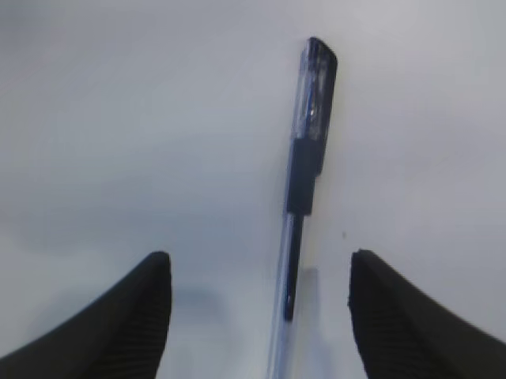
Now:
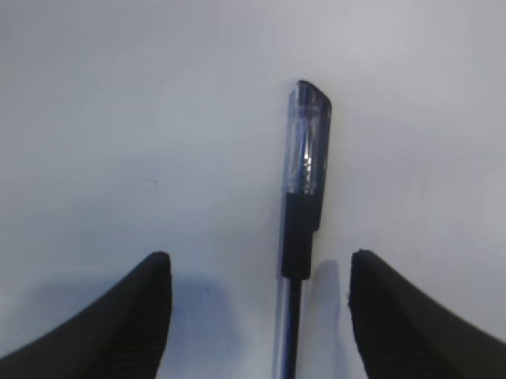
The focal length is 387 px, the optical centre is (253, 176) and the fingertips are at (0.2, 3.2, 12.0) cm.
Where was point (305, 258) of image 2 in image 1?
[308, 198]
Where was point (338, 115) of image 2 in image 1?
[344, 75]
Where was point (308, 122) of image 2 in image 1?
[316, 75]
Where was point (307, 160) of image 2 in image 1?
[314, 109]
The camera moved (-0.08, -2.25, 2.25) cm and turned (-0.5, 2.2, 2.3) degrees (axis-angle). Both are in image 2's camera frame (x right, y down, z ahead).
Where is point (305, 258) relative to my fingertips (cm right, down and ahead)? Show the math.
Same point in image 1: (308, 198)
Lens distortion: small
Without the rotation = (308, 198) rotated by (0.5, -2.2, -2.3) degrees = (294, 193)
Shift in y = 193 - 258 = -65 px
Pixels from centre = 193 - 176 = 17 px
Depth = (focal length · move down - pixels from centre · move ahead) / shift = (387 · (-2.25) - 17 · 2.25) / (-65) = (-870.75 - 38.25) / (-65) = -909 / (-65) = 14.0 cm
Right of the camera = (x - centre x) · depth / focal length = (305 - 253) · 14.0 / 387 = 1.9 cm
Down from the camera = (y - centre y) · depth / focal length = (258 - 176) · 14.0 / 387 = 3.0 cm
From the fingertips = (right, down, depth) - fingertips = (1.9, 3.0, 14.0) - (0.2, 3.2, 12.0) = (1.7, -0.2, 2.0) cm
Would closing now pinch that exact spot? no
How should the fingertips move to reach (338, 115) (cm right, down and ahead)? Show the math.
Same point in image 1: (344, 75)
Lens distortion: small
Without the rotation = (344, 75) rotated by (0.5, -2.2, -2.3) degrees = (324, 69)
Shift in y = 69 - 115 = -46 px
Pixels from centre = 69 - 176 = -107 px
Depth = (focal length · move down - pixels from centre · move ahead) / shift = (387 · (-2.25) - (-107) · 2.25) / (-46) = (-870.75 - (-240.75)) / (-46) = -630 / (-46) = 13.7 cm
Right of the camera = (x - centre x) · depth / focal length = (338 - 253) · 13.7 / 387 = 3.0 cm
Down from the camera = (y - centre y) · depth / focal length = (115 - 176) · 13.7 / 387 = -2.2 cm
From the fingertips = (right, down, depth) - fingertips = (3.0, -2.2, 13.7) - (0.2, 3.2, 12.0) = (2.8, -5.4, 1.7) cm
Would closing now pinch that exact spot? no
